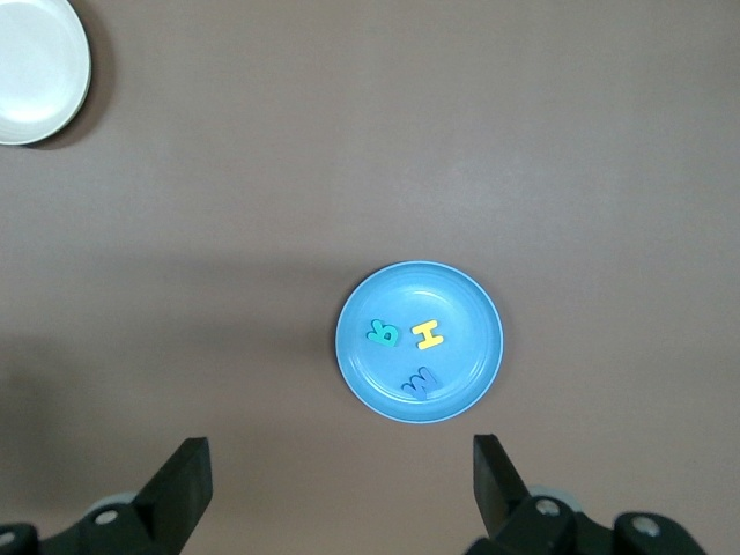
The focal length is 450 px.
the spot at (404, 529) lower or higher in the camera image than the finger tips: Lower.
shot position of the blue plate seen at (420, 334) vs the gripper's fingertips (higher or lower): Higher.
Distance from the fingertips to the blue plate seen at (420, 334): 15.3 in.
